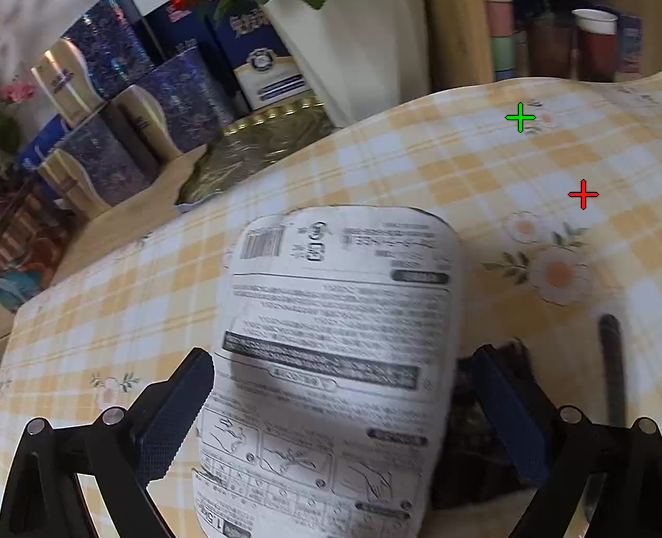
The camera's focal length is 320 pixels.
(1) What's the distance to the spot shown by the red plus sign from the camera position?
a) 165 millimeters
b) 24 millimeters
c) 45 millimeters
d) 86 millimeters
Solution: a) 165 millimeters
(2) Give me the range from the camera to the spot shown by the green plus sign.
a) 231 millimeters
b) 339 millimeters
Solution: a) 231 millimeters
